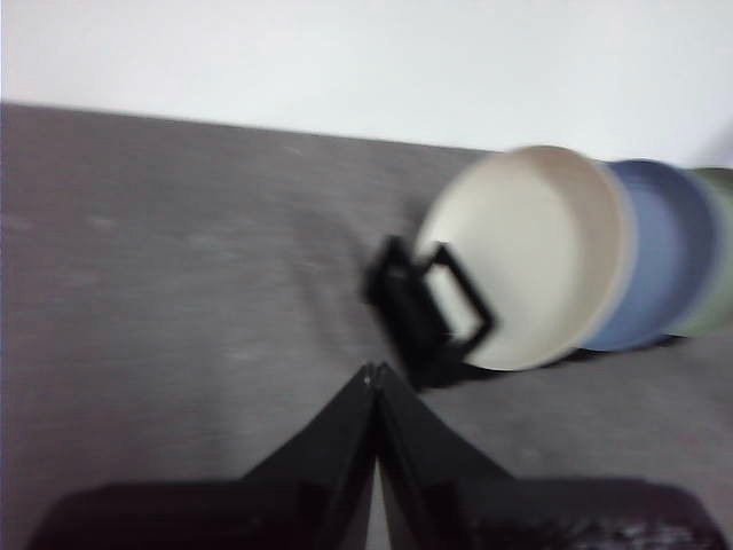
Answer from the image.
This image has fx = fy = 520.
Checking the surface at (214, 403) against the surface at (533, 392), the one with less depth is the surface at (214, 403).
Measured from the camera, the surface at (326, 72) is 26.5 inches away.
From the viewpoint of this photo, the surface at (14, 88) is 21.3 inches away.
